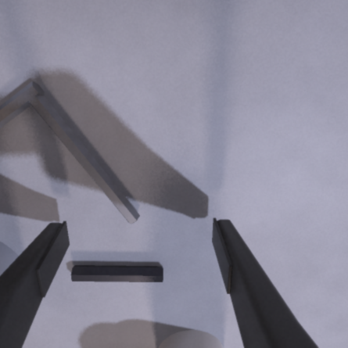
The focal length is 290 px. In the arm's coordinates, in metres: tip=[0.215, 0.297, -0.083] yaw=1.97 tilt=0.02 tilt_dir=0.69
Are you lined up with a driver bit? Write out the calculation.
Driver bit: at (117, 274)
Going straight down, the gripper lands at: (142, 215)
Offset right in the image: about -0.013 m
Offset up in the image: about -0.031 m
Image right, in the arm's axes = (cos(yaw), sin(yaw)) = (cos(1.97), sin(1.97)) = (-0.389, 0.921)
Image up, in the arm's axes = (-sin(yaw), cos(yaw)) = (-0.921, -0.389)
Move = offset right * image right + offset up * image up = -0.013 * (-0.389, 0.921) + (-0.031) * (-0.921, -0.389) = (0.034, 0.000) m
New position = tip + move = (0.215, 0.297) + (0.034, 0.000) = (0.249, 0.297) m
Distance to move = sqrt(0.034^2 + 0.000^2) = 0.034 m
Lined up (within 0.02 m)? 0.034 >= 0.02, so no
